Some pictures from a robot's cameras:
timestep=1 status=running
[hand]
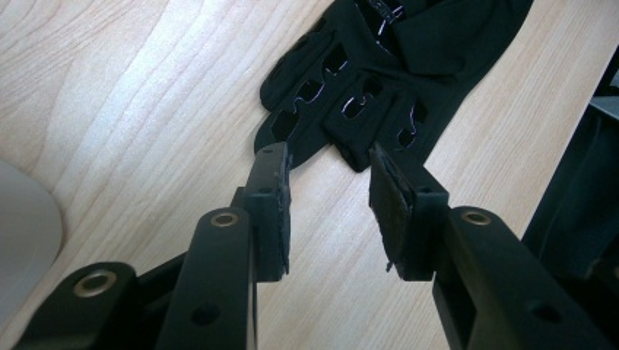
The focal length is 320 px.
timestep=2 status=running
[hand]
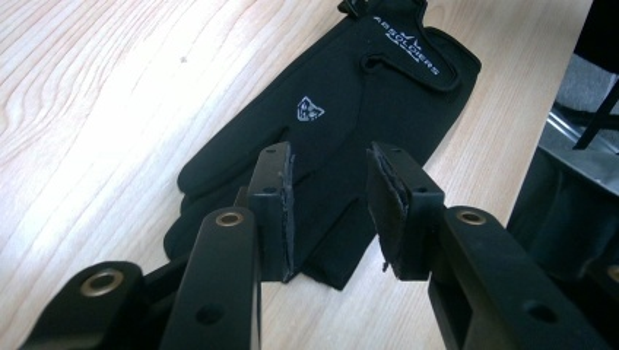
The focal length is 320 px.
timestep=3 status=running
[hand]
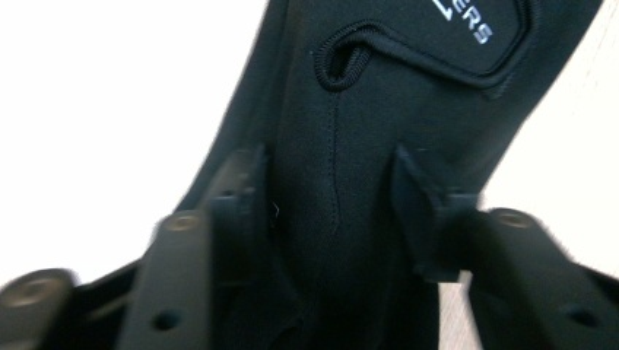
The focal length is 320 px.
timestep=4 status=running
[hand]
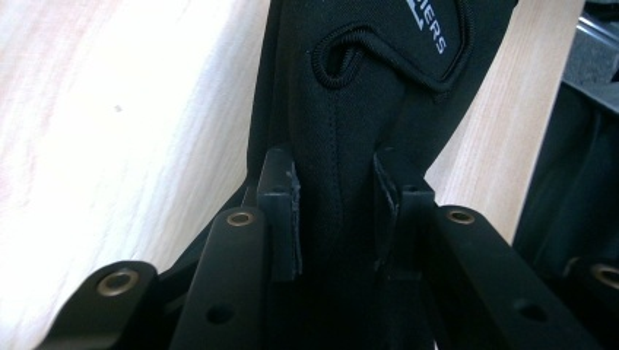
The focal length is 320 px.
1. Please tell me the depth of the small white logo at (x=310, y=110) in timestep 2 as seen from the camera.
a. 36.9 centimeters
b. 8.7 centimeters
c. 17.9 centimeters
c.
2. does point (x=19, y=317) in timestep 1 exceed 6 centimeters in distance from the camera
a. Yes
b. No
a.
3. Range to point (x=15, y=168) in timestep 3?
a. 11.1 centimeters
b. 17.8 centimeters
a.
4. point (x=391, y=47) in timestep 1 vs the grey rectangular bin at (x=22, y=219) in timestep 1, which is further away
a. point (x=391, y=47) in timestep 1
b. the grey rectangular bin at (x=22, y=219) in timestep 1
a.
